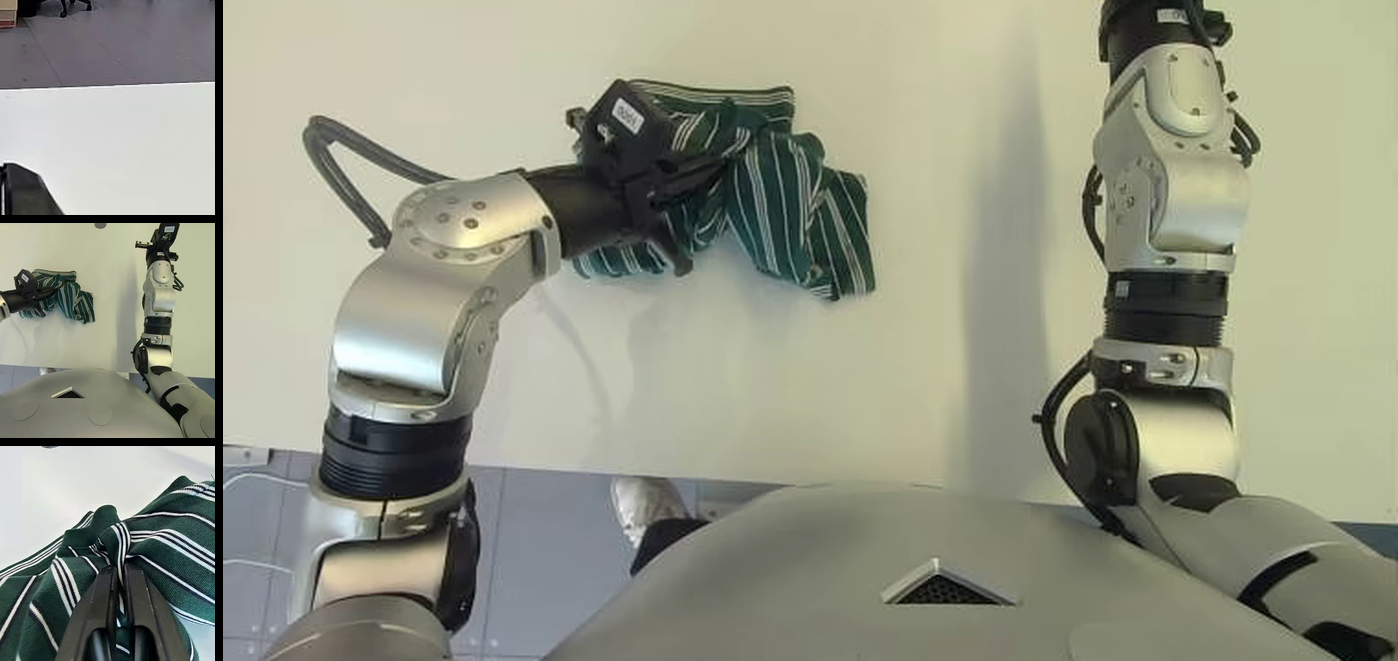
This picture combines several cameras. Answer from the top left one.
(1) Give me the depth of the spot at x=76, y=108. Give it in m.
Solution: 0.420m.
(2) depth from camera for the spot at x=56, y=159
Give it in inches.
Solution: 13.1in.
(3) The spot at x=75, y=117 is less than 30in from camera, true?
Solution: Yep.
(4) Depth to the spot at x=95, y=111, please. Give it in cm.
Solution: 42.1cm.
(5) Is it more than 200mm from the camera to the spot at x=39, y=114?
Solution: Yep.
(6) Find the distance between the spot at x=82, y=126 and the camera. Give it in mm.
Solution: 391mm.
